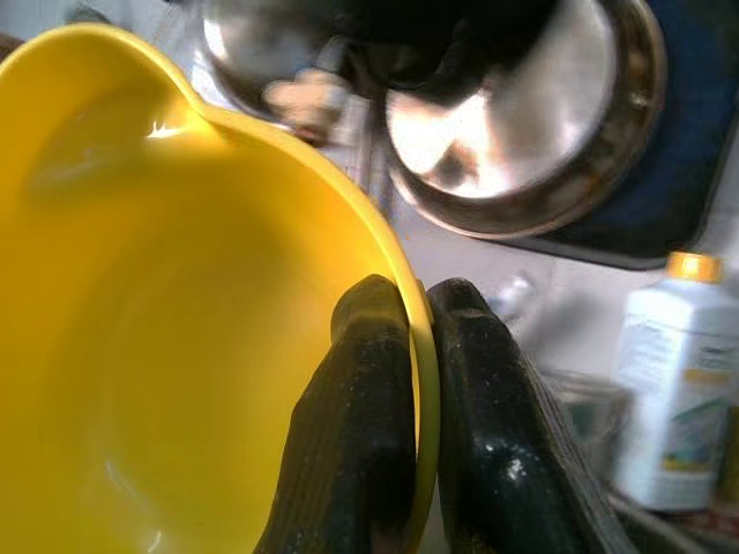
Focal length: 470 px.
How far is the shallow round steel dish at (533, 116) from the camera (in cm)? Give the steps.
Actual span ≈ 15.7 cm
Edges: (505, 63), (584, 213)
Span in pixels = sqrt((584 - 505)^2 + (213 - 63)^2) = 170 px
Distance from the camera = focal length * actual span / span in pixels = 470 * 15.7 / 170 = 43.4 cm
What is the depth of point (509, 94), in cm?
42.7
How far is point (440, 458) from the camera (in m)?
0.067
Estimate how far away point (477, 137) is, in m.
0.446
